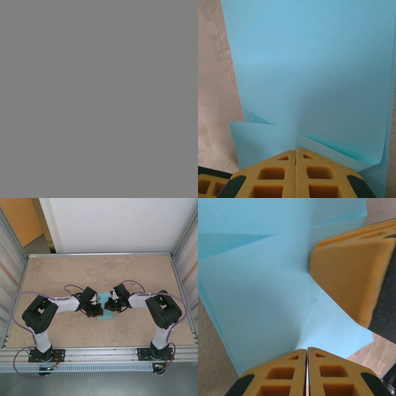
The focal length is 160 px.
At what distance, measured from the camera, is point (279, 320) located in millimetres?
86

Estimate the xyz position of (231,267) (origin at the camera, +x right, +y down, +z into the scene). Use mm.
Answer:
(-25, -11, 63)

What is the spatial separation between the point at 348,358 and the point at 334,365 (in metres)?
0.101

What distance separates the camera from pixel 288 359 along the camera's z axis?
0.077 m

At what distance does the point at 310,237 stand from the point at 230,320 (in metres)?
0.053

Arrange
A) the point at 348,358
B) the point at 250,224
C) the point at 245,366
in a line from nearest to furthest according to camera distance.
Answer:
the point at 250,224, the point at 245,366, the point at 348,358

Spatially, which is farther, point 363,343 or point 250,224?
point 363,343

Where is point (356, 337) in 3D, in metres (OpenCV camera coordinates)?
(0.058, 0.040, 0.153)

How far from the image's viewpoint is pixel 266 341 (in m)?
0.085

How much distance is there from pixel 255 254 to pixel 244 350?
47 millimetres

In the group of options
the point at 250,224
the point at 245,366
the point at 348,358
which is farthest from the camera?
the point at 348,358

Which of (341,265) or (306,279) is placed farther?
(306,279)

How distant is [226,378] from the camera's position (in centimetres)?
8.0

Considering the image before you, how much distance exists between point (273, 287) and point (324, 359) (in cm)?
4.1

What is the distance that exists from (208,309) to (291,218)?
5.0cm

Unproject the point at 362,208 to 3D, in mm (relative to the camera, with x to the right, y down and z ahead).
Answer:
(39, -53, 93)

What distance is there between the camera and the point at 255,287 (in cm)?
7.1

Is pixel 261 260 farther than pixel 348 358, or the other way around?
pixel 348 358

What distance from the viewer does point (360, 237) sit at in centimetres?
6.7

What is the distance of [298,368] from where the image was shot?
0.068 meters

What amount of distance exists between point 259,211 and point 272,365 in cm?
6.3

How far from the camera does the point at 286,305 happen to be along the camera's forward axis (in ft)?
0.279

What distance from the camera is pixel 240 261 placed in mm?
64
